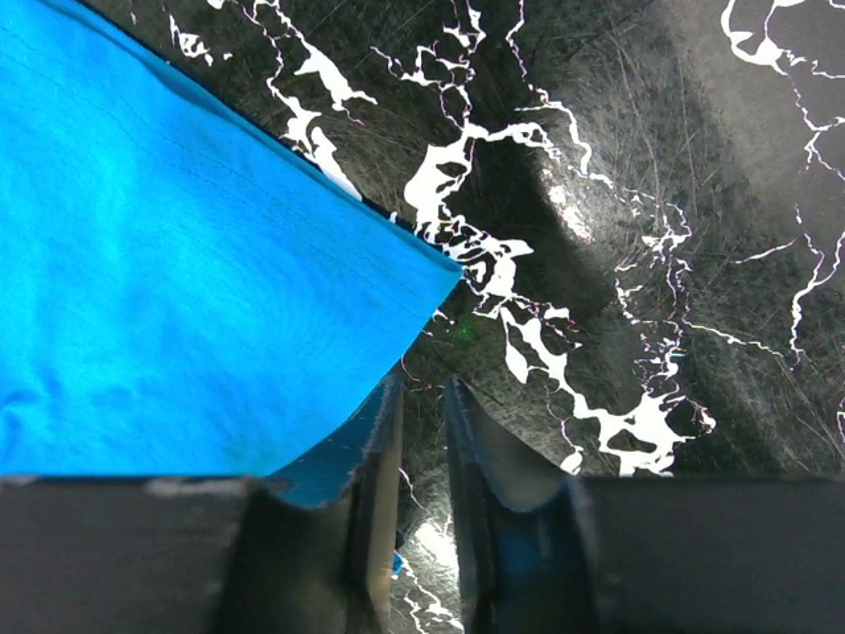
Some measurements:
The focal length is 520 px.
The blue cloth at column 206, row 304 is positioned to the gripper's left.
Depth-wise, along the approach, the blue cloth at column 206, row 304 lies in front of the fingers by 3.7 centimeters.
